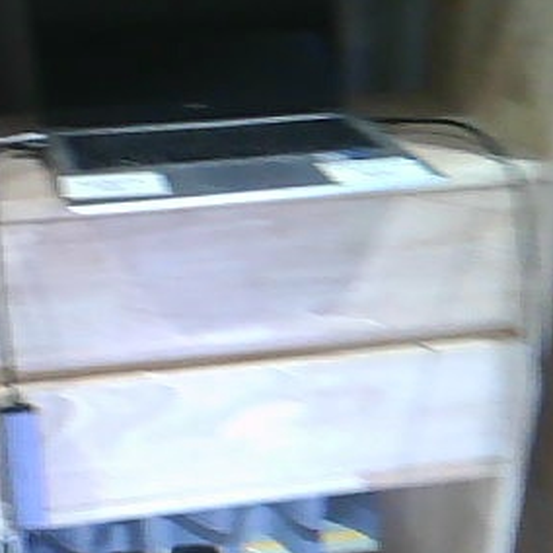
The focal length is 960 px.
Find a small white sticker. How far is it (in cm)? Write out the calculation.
Pixel: (133, 184)
Endpoints: (61, 187), (168, 183)
Size in the image = sqrt((168 - 61)^2 + (187 - 183)^2) = 107 px
Actual size ≈ 8.7 cm
Depth = focal length * actual size / size in the image = 960 * 8.7 / 107 = 78.1 cm
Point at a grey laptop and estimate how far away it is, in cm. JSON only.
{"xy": [189, 65], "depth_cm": 94.8}
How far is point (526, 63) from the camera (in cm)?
82.6
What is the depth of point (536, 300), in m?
0.846
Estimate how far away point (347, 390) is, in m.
0.856
